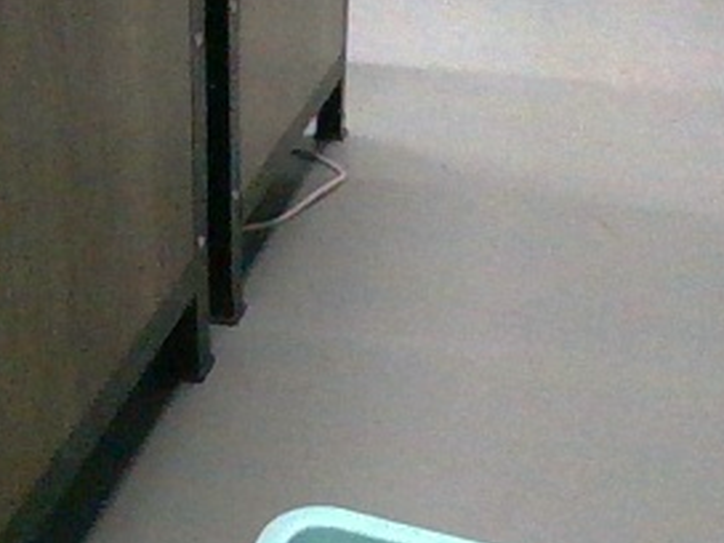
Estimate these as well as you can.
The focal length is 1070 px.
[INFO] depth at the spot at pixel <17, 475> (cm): 66
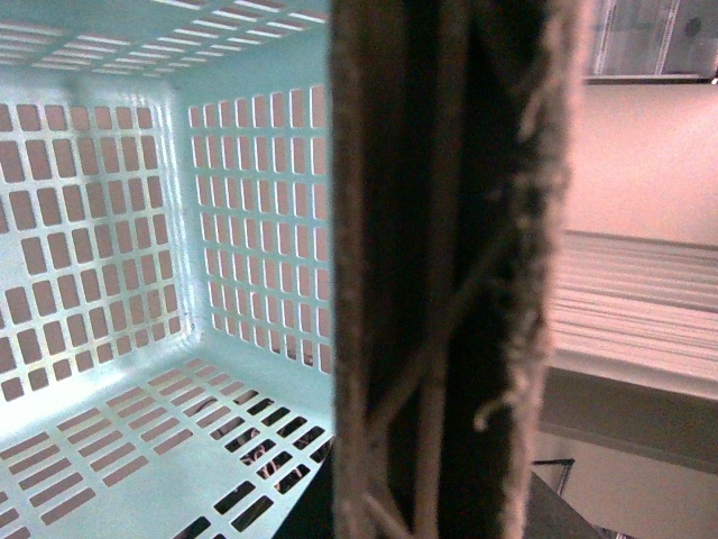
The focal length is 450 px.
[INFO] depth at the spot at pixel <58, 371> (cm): 28
